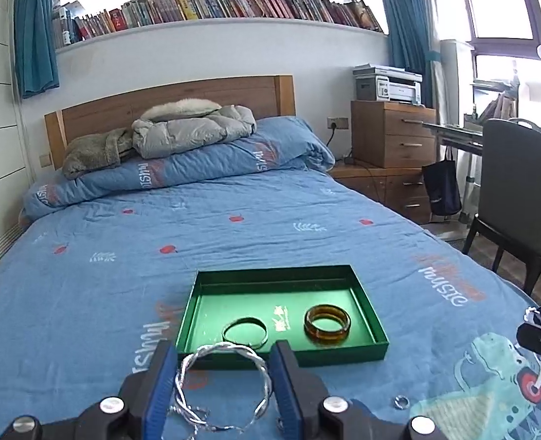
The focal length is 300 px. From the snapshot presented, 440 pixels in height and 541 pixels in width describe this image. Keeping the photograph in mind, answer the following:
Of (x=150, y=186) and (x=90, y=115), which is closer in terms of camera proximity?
(x=150, y=186)

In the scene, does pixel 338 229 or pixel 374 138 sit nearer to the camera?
pixel 338 229

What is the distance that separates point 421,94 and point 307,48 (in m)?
0.858

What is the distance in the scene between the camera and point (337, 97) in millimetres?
2012

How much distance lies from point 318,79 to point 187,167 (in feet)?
3.899

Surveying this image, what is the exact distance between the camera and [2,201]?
1178mm

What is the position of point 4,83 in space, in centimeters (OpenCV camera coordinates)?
(-155.5, -95.3, 119.0)

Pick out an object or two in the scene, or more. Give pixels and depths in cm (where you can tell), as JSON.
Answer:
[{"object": "green tray", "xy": [327, 355], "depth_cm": 37.2}, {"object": "twisted silver bangle", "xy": [223, 387]}, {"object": "thin green bangle", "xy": [245, 333]}, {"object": "amber bangle", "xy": [327, 325]}]

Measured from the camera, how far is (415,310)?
0.484m

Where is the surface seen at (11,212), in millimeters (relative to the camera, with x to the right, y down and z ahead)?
(-1450, -112, 1259)

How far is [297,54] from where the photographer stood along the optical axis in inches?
72.19

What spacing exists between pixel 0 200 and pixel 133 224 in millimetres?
1037

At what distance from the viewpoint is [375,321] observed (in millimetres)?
430

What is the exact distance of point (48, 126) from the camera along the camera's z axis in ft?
4.751

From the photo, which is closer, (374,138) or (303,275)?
(303,275)

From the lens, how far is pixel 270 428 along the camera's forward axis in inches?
11.46

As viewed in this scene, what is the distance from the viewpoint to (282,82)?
5.914ft

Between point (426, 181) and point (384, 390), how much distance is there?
1.787m
